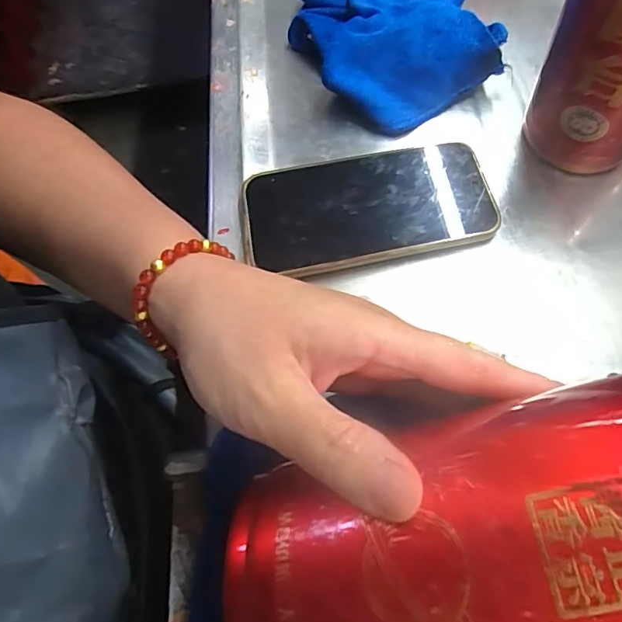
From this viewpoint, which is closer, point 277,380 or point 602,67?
point 277,380

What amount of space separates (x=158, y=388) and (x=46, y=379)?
0.454ft

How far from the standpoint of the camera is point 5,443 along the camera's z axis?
215 mm

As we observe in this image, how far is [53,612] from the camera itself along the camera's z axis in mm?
225

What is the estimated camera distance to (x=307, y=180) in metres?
0.322

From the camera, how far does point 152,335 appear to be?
232 mm

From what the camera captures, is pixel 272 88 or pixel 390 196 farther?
pixel 272 88

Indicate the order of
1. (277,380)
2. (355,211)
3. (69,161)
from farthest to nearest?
(355,211)
(69,161)
(277,380)

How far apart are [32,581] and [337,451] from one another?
12.8 cm

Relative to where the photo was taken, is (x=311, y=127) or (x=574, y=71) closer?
(x=574, y=71)

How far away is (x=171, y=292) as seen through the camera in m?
0.210

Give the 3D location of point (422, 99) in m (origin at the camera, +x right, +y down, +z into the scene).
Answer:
(0.083, -0.157, 0.333)

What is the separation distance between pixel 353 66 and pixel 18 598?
0.324 m

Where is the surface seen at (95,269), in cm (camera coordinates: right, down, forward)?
(-9.9, -2.5, 25.0)

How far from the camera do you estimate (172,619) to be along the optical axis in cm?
24.9

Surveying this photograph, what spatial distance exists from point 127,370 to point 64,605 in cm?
16.8

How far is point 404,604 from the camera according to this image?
6.08 inches

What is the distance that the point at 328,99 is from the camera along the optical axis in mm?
361

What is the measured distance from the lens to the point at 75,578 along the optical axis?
225 mm

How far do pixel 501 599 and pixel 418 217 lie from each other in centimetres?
21.0

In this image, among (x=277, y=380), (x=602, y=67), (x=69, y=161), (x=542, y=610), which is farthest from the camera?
(x=69, y=161)

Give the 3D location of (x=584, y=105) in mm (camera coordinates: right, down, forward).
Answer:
(162, -122, 256)

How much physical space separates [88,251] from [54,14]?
132.4 centimetres
